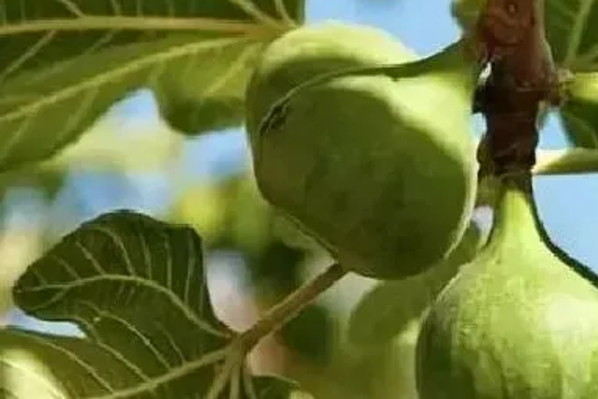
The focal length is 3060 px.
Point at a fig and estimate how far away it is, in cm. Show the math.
Location: (370, 155)
Edge pixels: (254, 74), (467, 221)
Size in the image = √((467 - 254)² + (221 - 74)²) = 259 px
Real size ≈ 4.7 cm
Distance = focal length · real size / size in the image = 3060 · 4.7 / 259 = 55.5 cm
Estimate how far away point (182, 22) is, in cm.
67.5
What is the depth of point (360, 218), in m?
0.552
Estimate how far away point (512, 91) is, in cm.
58.5
